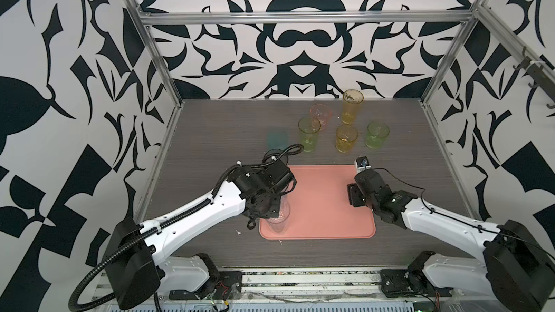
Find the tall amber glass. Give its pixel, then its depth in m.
(351, 110), 1.166 m
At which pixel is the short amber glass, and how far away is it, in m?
(344, 143), 1.083 m
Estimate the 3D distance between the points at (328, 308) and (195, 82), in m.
1.01
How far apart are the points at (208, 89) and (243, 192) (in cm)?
83.3
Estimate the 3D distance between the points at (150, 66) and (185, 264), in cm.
81.4
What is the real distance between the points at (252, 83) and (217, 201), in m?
0.81
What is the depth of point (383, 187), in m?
0.68
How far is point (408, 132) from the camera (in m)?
1.14
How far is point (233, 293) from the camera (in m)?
0.73
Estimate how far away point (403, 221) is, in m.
0.61
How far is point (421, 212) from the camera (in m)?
0.57
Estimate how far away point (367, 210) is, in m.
0.90
